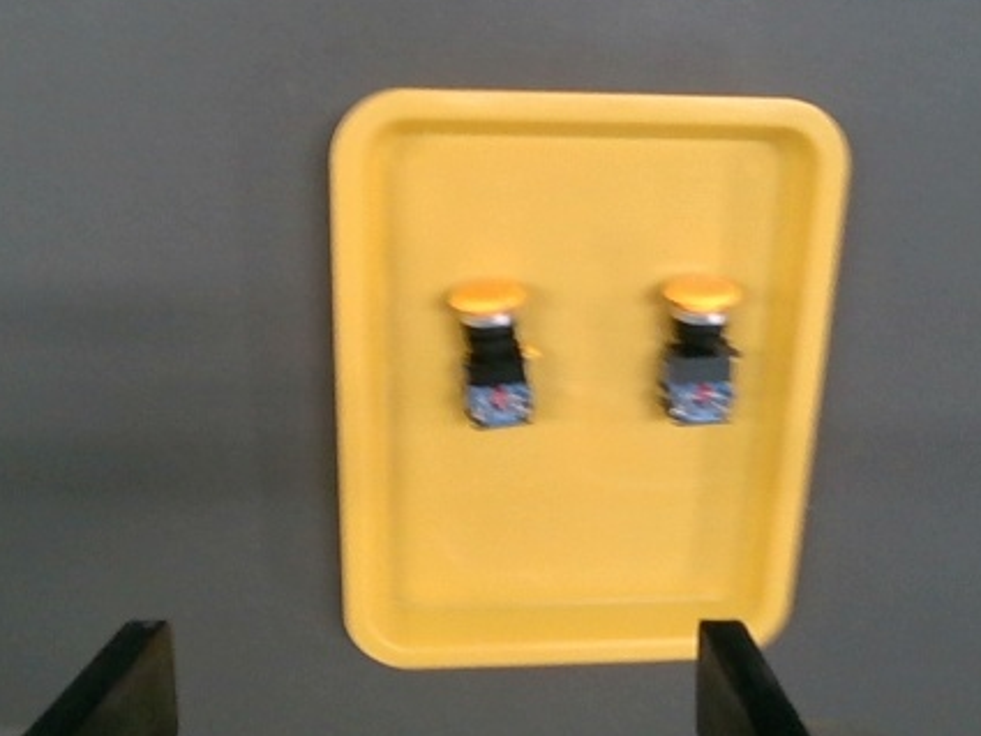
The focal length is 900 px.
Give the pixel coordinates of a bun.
I can't tell, because I don't see any bun.
Any idea how wide the yellow tray at pixel column 587, row 188 is? [mm]
Around 274 mm across.
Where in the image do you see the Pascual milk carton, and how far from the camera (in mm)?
This photo doesn't show any Pascual milk carton.
